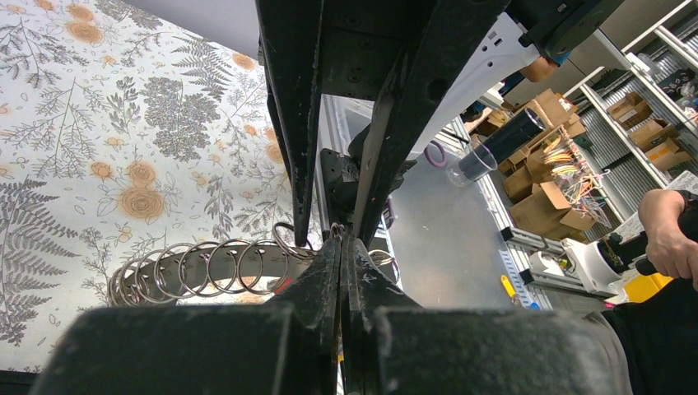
Query: how much further back is point [252, 89] compared to point [571, 32]
Give it in cm. Just the number.
Result: 27.5
Query: Let me know how far beyond point [478, 17] point [196, 208] sits along the viewing direction. Give it in cm. Just the number.
Result: 32.4
Query: Work out which of point [138, 34] and point [503, 134] is closer to the camera.
Result: point [138, 34]
Query: 20 cm — is point [43, 345] closer than that to the camera? (Y/N)
Result: N
Query: Point [43, 345] is how far from point [196, 208]? Give it in cm. Just the number.
Result: 19.0
Query: How far do you reckon point [571, 32] is from point [503, 134]? Give it in cm. Just the number.
Result: 50.9
Query: Estimate the real-world distance between point [478, 17] and point [138, 34]. Give it in cm. Just the number.
Result: 59.8
